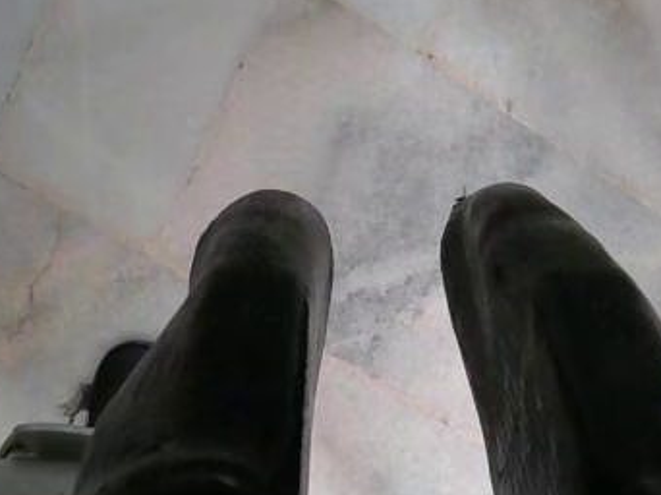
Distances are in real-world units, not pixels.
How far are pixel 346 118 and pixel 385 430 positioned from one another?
0.844 feet

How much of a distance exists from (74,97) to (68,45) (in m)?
0.04

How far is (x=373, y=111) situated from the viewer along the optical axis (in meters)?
0.64

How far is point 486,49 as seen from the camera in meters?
0.65

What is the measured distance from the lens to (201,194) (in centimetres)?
62.8

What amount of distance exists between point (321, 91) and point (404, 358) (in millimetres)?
226

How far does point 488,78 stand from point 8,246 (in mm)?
401

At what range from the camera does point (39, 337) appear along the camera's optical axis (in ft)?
2.02

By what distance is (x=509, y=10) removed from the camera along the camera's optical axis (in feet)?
2.13

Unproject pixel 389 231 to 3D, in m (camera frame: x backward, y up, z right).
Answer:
(-0.643, 0.013, 0.049)

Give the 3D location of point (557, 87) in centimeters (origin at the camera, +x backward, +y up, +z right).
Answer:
(-65.4, 13.2, 18.9)

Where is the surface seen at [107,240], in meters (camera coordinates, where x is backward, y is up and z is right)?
(-0.621, 0.004, -0.173)

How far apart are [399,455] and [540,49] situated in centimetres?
35.7

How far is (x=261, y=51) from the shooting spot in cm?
63.3

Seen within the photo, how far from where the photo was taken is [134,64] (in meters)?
0.62

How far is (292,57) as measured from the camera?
2.083 feet

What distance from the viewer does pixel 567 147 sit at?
0.66 metres

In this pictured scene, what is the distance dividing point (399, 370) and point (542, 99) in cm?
25.4
